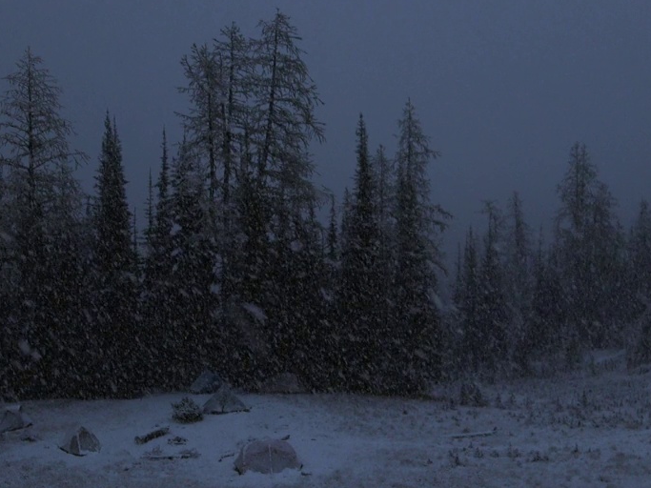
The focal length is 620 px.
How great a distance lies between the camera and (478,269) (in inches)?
1728

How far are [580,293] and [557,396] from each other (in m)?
18.3

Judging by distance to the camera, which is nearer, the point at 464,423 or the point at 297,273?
the point at 464,423

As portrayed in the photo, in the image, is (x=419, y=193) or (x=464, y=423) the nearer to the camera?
(x=464, y=423)

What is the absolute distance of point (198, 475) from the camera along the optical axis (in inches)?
618

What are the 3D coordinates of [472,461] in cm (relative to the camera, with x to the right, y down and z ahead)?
(392, 578, 1660)

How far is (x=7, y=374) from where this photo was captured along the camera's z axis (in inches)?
983

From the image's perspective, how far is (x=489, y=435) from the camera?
19.5m

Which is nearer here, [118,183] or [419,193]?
[118,183]

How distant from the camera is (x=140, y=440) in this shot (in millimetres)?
18487

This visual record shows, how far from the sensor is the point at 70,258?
24701mm

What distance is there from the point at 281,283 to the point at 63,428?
9.28 meters

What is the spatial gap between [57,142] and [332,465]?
1719 centimetres

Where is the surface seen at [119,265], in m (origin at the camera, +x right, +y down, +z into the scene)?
(-8.15, 0.82, 25.06)

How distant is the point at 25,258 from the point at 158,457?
39.2 feet

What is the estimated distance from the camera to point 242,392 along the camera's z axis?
81.7 ft

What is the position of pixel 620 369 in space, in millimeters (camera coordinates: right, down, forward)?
(17647, 7479, 36567)

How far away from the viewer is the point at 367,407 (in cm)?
2336

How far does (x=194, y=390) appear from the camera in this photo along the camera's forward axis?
2437 centimetres

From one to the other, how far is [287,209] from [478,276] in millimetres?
20641

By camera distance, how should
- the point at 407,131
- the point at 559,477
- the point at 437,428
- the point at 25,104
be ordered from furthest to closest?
1. the point at 407,131
2. the point at 25,104
3. the point at 437,428
4. the point at 559,477

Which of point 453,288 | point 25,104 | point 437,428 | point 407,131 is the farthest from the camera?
point 453,288

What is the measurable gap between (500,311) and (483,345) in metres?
2.60
